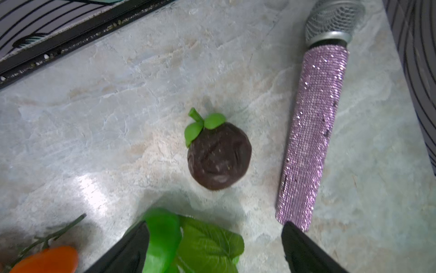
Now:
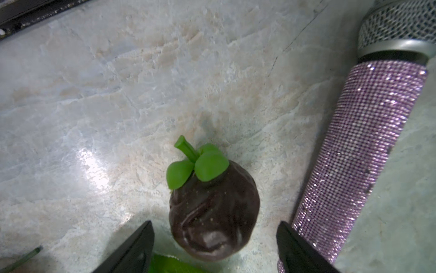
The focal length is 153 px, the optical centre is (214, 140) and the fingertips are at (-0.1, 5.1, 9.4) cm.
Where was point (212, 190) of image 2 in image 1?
[218, 133]
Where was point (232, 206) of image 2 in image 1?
[232, 141]
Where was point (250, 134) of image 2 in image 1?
[240, 110]
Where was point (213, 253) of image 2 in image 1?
[224, 178]
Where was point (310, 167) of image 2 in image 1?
[289, 133]
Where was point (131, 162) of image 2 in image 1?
[154, 138]
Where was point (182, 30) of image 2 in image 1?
[185, 41]
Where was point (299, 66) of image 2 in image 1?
[269, 59]
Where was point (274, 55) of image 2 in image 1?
[250, 52]
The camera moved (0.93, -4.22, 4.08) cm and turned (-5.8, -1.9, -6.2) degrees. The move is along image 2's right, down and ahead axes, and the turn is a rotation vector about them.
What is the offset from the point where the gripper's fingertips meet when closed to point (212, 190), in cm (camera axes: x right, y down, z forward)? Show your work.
Same point in image 1: (218, 133)
Lens distortion: small
Without the rotation = (218, 133) rotated by (5.8, 1.9, 6.2) degrees = (225, 118)
Parallax in y = 118 - 190 = -72 px
Pixels from centre = 118 - 140 = -22 px
Depth = (focal length · move down - pixels from centre · move ahead) / parallax = (153 · (-4.22) - (-22) · 4.08) / (-72) = (-645.66 - (-89.76)) / (-72) = -555.9 / (-72) = 7.7 cm
Right of the camera ≈ -0.1 cm
Down from the camera ≈ 2.3 cm
Offset = (right, down, depth) - fingertips = (-0.1, 2.3, 7.7) - (-0.1, 5.1, 9.4) = (0.0, -2.8, -1.7) cm
Is that point where the fingertips would close? no
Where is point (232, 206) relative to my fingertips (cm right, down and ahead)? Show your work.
Same point in image 1: (232, 141)
Lens distortion: small
Without the rotation = (232, 141) rotated by (5.8, 1.9, 6.2) degrees = (238, 128)
Parallax in y = 128 - 206 = -78 px
Pixels from centre = 128 - 140 = -12 px
Depth = (focal length · move down - pixels from centre · move ahead) / parallax = (153 · (-4.22) - (-12) · 4.08) / (-78) = (-645.66 - (-48.96)) / (-78) = -596.7 / (-78) = 7.7 cm
Right of the camera ≈ 0.9 cm
Down from the camera ≈ 3.1 cm
Offset = (right, down, depth) - fingertips = (0.9, 3.1, 7.7) - (-0.1, 5.1, 9.4) = (1.0, -2.0, -1.7) cm
Is that point where the fingertips would close? no
